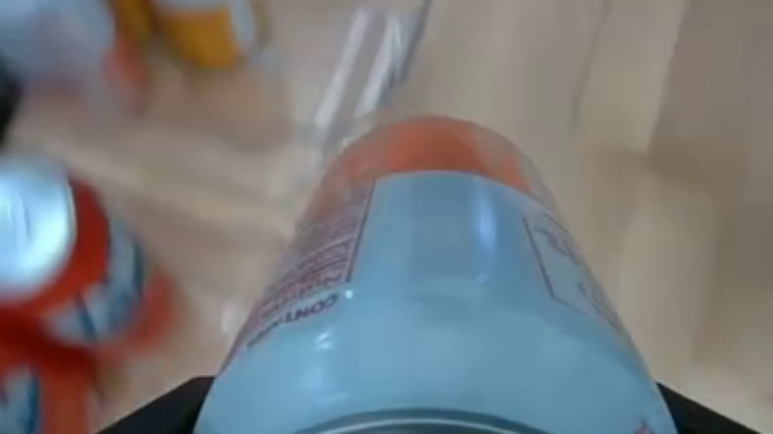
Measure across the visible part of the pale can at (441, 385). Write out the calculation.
True size ~ 5.8 cm
Opposite edges: (214, 385), (654, 385)
Size in pixels = 654 - 214 = 440 px
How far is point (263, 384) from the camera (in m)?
0.083
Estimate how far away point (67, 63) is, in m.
0.351
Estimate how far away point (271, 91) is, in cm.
41.4
